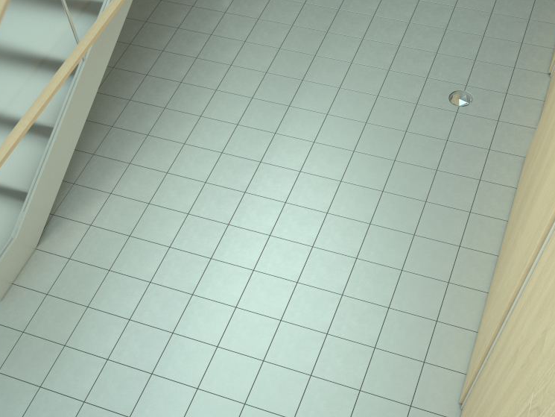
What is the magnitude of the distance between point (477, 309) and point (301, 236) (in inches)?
51.8

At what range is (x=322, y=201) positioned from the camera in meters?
4.83

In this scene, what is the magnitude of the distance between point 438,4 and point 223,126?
2.33 metres

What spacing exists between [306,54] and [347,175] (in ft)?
4.66

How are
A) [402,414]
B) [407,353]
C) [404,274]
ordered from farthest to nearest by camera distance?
[404,274]
[407,353]
[402,414]

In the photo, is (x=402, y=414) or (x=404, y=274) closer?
(x=402, y=414)

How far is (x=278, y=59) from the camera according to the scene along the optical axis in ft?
19.4

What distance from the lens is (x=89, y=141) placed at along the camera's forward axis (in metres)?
5.38

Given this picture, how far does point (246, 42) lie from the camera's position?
609 centimetres

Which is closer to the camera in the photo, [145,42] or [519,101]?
[519,101]

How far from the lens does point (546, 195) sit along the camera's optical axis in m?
2.82

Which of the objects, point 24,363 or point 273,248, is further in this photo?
point 273,248

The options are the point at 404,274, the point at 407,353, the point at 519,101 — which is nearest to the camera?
the point at 407,353

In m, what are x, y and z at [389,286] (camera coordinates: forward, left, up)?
(4.30, -0.76, -0.52)

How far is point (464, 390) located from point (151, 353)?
1980mm

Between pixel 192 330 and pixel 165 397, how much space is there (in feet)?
1.66

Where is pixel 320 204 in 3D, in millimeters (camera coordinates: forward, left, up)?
(4810, -316, 16)

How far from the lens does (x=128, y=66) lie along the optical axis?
596 cm

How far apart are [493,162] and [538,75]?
105cm

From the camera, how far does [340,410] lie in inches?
146

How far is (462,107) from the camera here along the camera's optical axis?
5414 millimetres

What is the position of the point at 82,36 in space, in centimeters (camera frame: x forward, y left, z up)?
(488, 136, 114)

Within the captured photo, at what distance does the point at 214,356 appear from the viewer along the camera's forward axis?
13.1 ft
